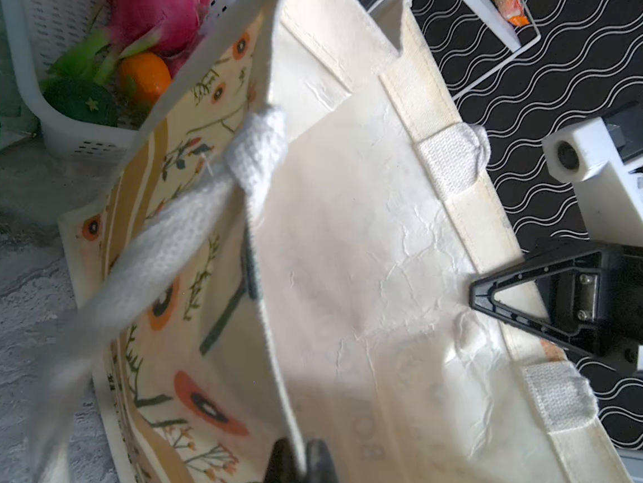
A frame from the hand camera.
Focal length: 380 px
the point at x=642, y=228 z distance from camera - 23.7 cm.
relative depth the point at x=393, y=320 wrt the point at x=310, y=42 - 10.5 cm.
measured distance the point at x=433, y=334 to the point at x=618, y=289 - 11.1 cm.
